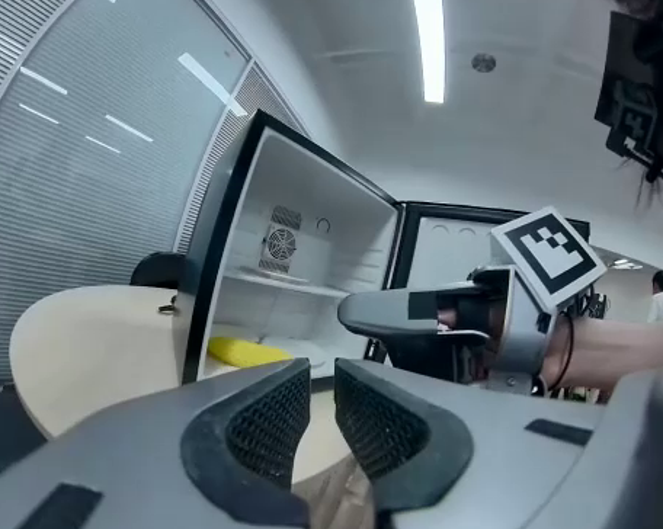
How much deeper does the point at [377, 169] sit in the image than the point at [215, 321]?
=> Approximately 230 cm
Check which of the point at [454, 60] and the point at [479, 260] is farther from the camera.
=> The point at [454, 60]
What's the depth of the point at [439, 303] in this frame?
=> Approximately 13 cm
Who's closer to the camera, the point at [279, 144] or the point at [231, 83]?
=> The point at [279, 144]
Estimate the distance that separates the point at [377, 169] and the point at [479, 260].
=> Approximately 270 cm
